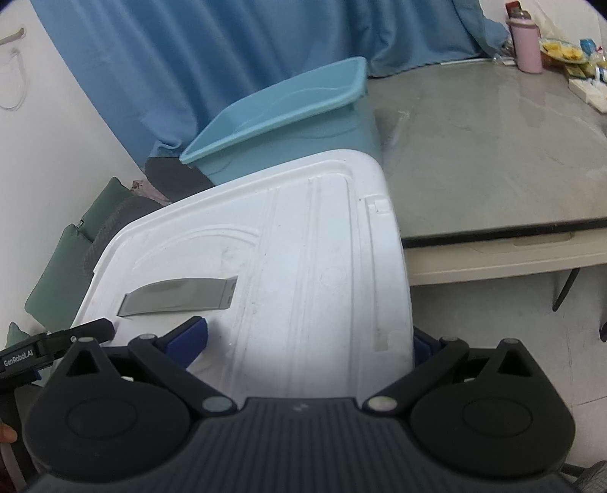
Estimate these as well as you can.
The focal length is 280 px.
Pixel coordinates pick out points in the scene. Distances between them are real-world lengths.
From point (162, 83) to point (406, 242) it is 1023mm.
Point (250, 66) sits 837mm from the camera.
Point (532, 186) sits 280mm from the camera.
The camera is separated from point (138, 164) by 1129mm.
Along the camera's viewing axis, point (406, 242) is 342mm out.
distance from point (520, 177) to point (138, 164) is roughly 1410mm
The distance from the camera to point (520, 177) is 299mm.
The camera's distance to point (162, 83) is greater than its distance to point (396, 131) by 312mm.
